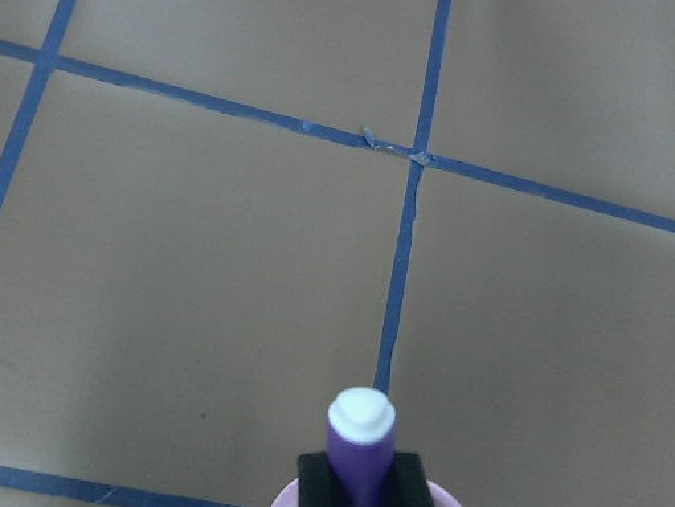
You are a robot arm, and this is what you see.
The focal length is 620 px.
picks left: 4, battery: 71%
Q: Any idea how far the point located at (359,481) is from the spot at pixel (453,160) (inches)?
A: 11.6 inches
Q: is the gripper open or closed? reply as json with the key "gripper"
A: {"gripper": "closed"}
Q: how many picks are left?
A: 4 picks
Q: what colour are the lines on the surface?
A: the lines are blue.
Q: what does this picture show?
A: a dark gripper at the bottom edge is around a purple cylindrical object with a whitish tip, above a plain greyish surface marked with a grid of blue lines.
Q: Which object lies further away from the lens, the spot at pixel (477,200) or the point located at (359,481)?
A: The spot at pixel (477,200)
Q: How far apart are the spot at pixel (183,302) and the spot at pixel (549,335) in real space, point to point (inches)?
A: 8.8 inches
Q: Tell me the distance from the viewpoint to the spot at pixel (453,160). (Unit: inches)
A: 15.9 inches
